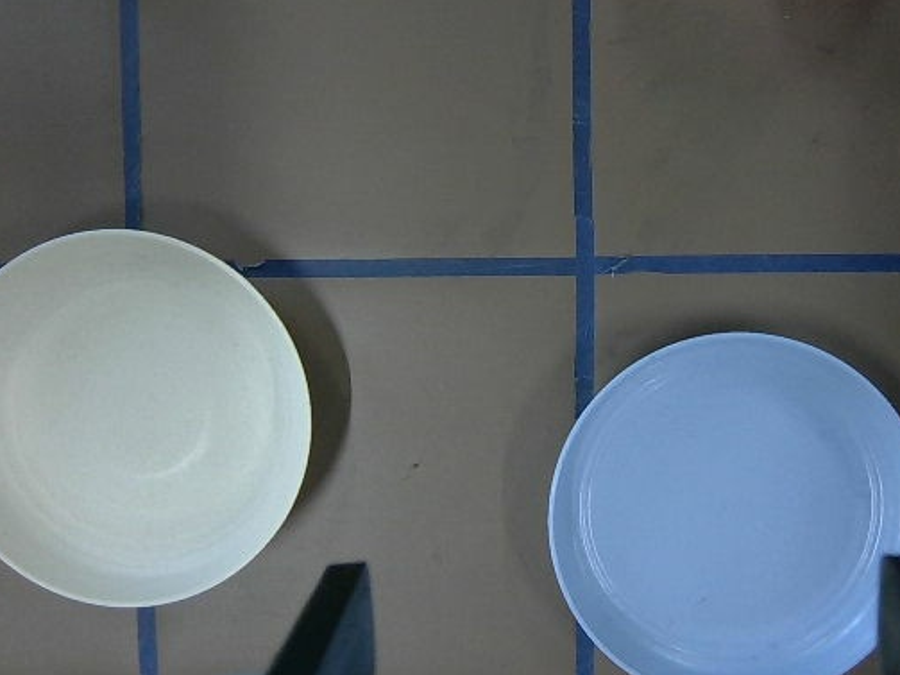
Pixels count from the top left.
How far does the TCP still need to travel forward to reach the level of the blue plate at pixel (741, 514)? Approx. 0.291 m
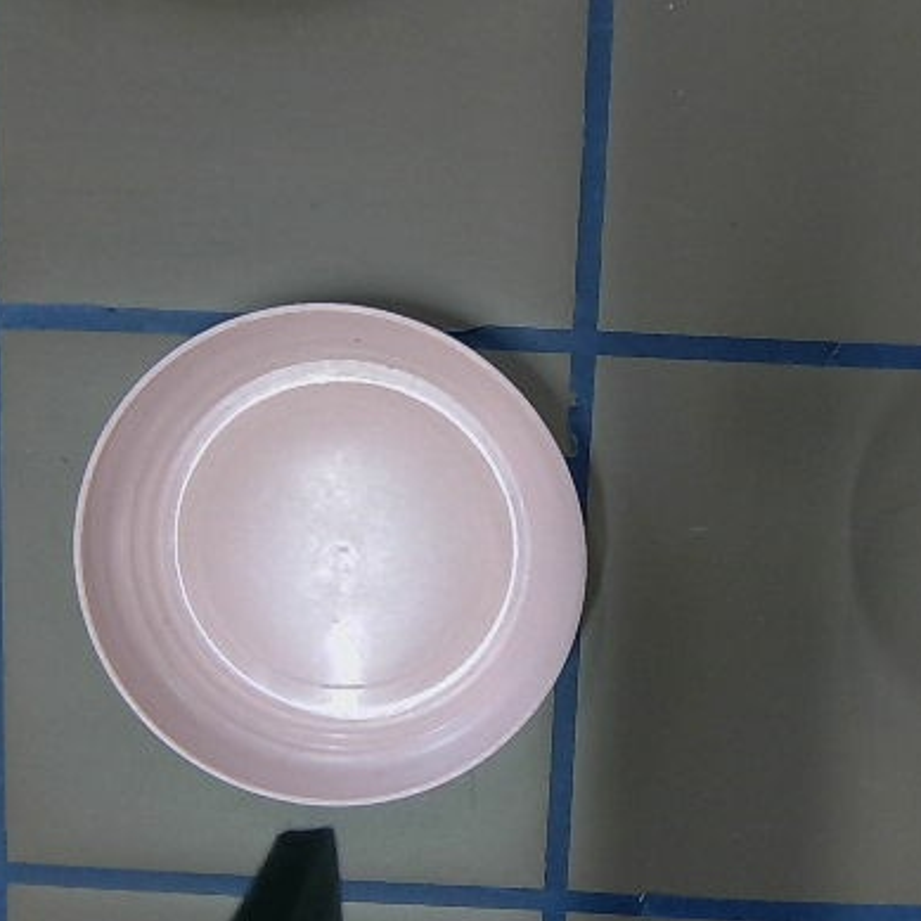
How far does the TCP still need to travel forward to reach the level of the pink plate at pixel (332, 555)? Approx. 0.298 m
